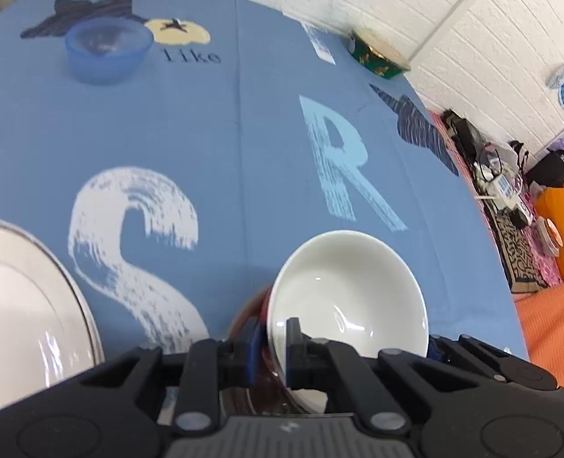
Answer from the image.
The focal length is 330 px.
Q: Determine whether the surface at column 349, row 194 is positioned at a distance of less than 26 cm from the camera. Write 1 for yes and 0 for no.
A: 0
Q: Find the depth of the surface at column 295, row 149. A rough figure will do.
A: 37 cm from the camera.
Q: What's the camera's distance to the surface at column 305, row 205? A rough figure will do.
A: Roughly 33 cm.
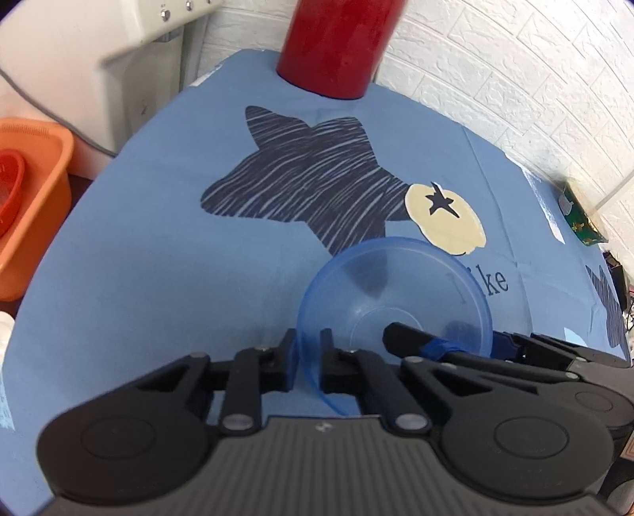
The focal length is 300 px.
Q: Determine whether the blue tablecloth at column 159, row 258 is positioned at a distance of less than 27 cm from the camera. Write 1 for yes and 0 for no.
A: 1
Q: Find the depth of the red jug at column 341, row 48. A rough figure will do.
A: 30 cm from the camera.
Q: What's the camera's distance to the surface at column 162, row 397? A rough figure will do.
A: Roughly 6 cm.
